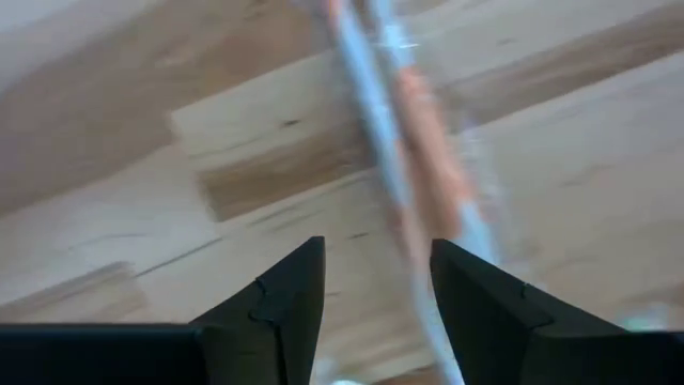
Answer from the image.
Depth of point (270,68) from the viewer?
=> 4.8 inches
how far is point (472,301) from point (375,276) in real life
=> 2.6 inches
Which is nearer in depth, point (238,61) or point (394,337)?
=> Point (238,61)
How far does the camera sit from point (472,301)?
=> 2.9 inches
